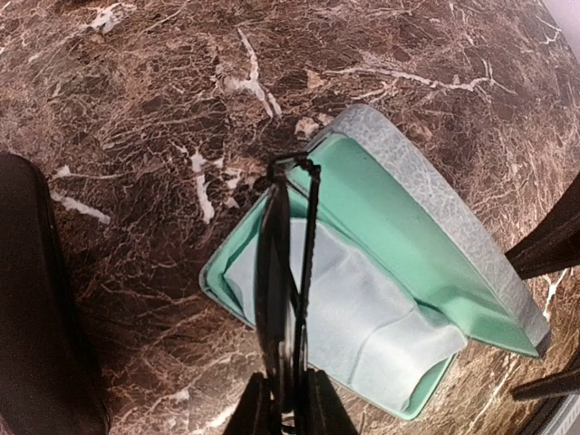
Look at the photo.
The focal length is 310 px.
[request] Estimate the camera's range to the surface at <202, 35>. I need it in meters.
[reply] 0.173 meters from the camera.
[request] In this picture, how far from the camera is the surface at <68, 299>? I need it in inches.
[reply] About 4.9 inches.
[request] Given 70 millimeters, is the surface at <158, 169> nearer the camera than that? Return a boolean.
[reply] false
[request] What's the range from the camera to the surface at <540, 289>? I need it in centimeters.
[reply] 22.1 centimeters.
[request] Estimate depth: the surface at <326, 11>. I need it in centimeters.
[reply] 19.8 centimeters from the camera.
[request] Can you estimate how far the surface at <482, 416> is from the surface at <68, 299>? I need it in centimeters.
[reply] Around 31.1 centimeters, point to point.
